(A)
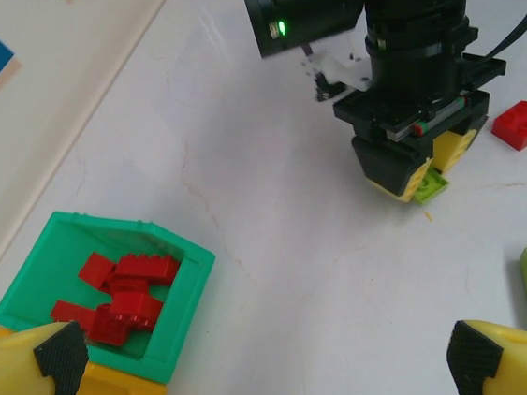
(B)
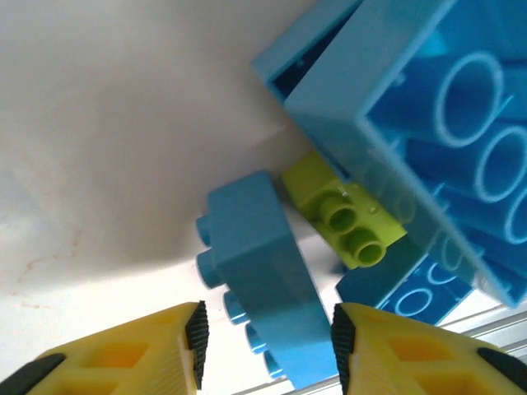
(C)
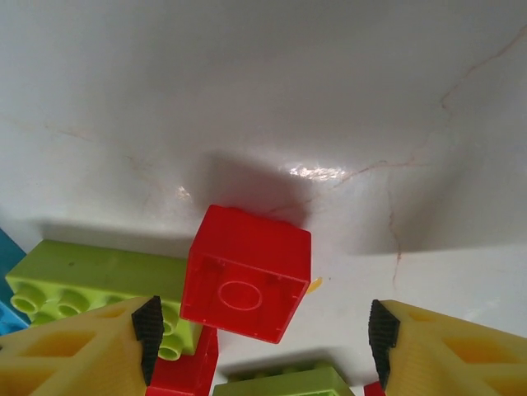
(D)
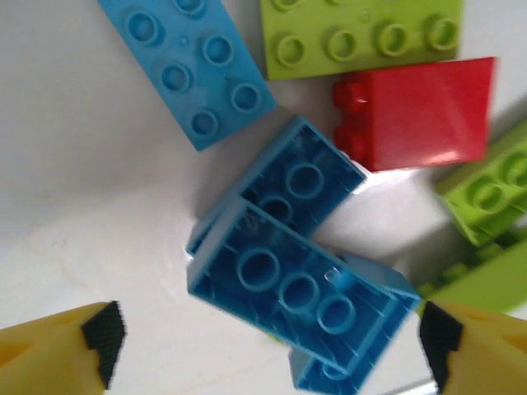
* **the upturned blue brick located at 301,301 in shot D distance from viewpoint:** 0.10 metres
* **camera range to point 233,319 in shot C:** 0.10 metres
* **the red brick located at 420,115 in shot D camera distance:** 0.10 metres
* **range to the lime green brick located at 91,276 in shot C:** 0.11 metres
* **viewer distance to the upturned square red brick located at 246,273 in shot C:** 0.09 metres
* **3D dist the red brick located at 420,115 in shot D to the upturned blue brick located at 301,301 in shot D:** 0.07 metres
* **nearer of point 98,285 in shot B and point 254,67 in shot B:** point 254,67 in shot B
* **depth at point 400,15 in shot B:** 0.04 metres
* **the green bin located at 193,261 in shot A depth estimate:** 0.34 metres
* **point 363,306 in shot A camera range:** 0.31 metres
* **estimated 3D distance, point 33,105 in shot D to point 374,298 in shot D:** 0.14 metres
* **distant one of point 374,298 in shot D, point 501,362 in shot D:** point 374,298 in shot D
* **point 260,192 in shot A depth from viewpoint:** 0.41 metres
